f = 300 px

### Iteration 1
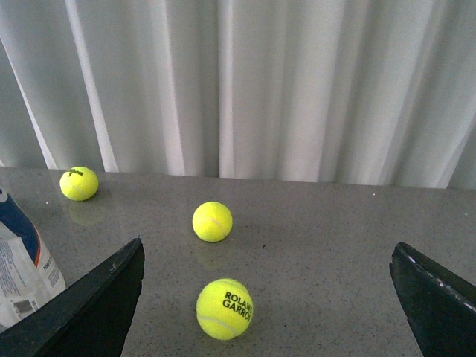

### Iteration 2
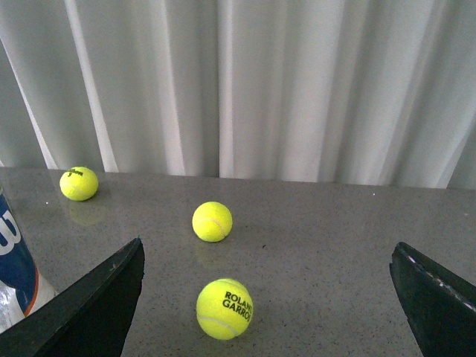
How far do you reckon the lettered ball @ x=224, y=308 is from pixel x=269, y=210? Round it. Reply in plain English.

It's about 30 centimeters.

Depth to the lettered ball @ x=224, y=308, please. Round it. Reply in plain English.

The depth is 33 centimeters.

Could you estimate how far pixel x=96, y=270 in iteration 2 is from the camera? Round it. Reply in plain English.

Roughly 8 centimeters.

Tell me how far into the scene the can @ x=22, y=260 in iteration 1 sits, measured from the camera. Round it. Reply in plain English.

The can @ x=22, y=260 in iteration 1 sits about 27 centimeters away.

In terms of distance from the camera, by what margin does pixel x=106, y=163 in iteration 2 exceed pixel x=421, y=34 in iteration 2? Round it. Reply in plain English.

Pixel x=106, y=163 in iteration 2 sits 19 centimeters further back.

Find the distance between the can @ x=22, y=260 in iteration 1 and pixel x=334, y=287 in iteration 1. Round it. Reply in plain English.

39 centimeters

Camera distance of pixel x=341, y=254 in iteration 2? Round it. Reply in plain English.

The camera is 50 centimeters from pixel x=341, y=254 in iteration 2.

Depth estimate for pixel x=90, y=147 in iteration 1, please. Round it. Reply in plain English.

The depth is 72 centimeters.

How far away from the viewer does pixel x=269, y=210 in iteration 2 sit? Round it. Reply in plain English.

About 61 centimeters from the camera.

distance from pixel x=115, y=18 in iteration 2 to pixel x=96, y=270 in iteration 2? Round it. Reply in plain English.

I get 61 centimeters.

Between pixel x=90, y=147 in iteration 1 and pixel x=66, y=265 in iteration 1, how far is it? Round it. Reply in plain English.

Around 35 centimeters, point to point.

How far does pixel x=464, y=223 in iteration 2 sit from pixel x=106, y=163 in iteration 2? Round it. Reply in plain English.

Around 79 centimeters.

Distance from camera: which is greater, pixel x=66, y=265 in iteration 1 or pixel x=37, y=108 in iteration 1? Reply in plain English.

Probably pixel x=37, y=108 in iteration 1.

